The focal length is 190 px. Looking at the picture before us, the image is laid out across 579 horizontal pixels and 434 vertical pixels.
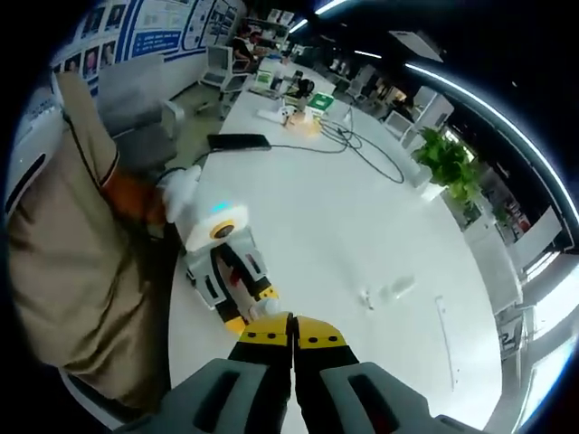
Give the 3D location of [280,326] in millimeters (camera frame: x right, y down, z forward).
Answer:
(-8, 51, 85)

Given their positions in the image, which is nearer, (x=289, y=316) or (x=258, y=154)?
(x=289, y=316)

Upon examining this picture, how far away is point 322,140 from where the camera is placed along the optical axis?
2.173ft

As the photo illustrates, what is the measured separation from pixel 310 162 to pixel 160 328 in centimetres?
51.9

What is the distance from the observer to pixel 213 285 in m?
0.19

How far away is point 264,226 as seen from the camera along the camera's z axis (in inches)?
12.91

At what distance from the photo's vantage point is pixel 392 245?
17.25 inches

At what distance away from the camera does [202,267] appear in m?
0.19

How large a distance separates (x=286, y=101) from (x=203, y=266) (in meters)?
0.81

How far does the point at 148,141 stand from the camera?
2.498 feet

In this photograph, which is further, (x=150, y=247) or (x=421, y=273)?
(x=421, y=273)

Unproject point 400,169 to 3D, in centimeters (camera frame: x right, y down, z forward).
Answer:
(51.9, -27.3, 84.4)

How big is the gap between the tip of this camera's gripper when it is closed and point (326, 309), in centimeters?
17.1

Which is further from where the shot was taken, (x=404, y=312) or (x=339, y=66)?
(x=339, y=66)

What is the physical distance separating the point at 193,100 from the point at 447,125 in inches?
180.01

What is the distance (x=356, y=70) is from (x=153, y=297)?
5.55 meters

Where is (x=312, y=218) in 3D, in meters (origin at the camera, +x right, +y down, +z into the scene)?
(0.031, -0.011, 0.386)

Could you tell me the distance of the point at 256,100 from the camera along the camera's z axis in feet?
2.36

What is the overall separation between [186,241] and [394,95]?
17.579 ft

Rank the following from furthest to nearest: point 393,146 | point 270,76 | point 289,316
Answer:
1. point 393,146
2. point 270,76
3. point 289,316

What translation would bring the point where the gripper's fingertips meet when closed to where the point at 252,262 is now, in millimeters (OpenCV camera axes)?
(-64, -9, 92)

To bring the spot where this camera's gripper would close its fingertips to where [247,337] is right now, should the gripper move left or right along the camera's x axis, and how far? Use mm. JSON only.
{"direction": "left", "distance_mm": 34}

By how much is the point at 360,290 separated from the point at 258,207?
242mm

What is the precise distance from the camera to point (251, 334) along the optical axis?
7.7 cm

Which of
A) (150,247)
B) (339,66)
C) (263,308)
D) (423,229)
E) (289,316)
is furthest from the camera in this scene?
(339,66)

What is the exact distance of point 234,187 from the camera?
356 millimetres

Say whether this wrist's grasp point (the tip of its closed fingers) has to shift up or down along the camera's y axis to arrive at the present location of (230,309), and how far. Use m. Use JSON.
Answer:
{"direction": "down", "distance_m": 0.037}
